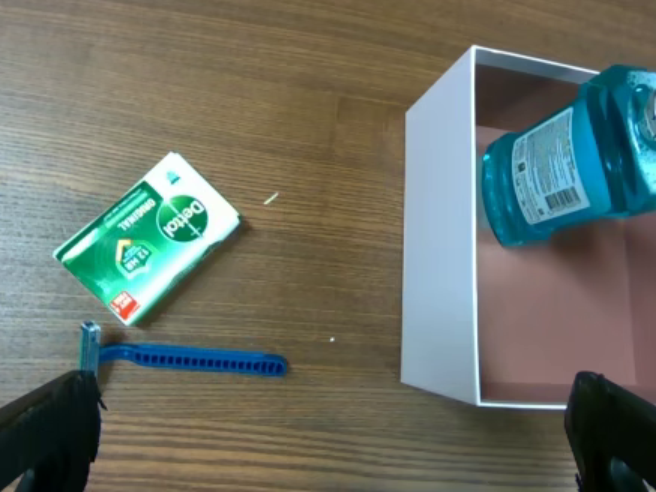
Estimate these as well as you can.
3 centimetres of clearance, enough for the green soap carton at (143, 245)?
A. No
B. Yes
A.
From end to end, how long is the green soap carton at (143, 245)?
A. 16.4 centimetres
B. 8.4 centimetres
B.
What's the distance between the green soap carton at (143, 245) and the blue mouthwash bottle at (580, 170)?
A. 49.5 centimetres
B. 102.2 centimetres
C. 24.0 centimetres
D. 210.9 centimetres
C.
